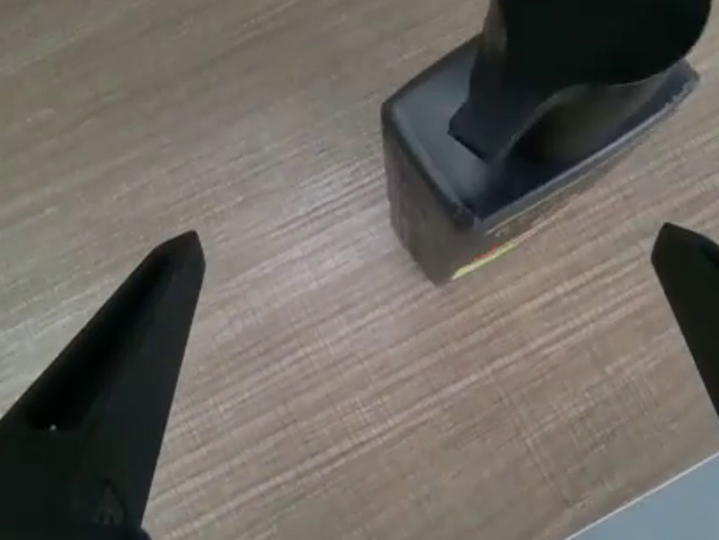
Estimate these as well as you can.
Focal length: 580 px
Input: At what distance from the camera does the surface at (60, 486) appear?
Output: approximately 0.067 m
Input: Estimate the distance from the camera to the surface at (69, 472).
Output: approximately 0.069 m
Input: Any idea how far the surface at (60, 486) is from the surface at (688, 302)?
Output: approximately 0.106 m
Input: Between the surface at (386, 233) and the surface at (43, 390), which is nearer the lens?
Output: the surface at (43, 390)
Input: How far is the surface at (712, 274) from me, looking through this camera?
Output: approximately 0.097 m
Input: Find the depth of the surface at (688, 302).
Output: approximately 0.105 m
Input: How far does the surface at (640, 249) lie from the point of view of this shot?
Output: approximately 0.225 m
